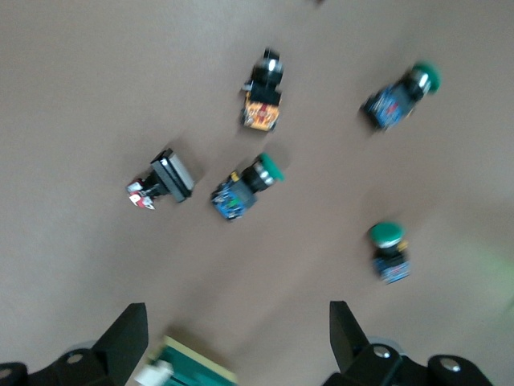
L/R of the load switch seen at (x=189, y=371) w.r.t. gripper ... left
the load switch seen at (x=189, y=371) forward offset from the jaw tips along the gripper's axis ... 197 mm
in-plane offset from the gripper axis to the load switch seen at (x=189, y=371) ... left by 73 mm; down by 183 mm
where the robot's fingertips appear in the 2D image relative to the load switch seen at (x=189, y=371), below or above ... above
